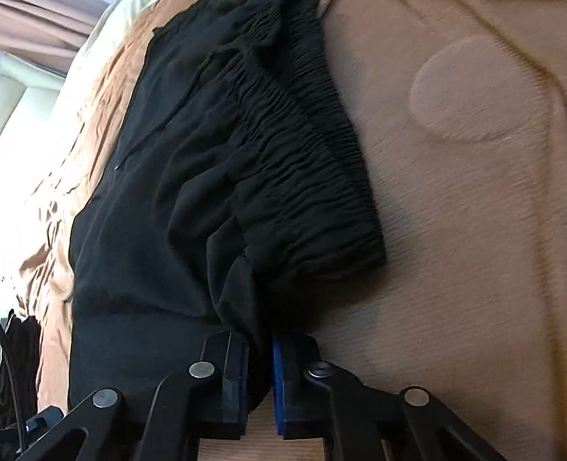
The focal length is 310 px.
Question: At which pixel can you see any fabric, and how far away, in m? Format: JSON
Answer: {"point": [233, 292], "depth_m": 0.11}

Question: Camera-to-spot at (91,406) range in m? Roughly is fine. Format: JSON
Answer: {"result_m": 0.07}

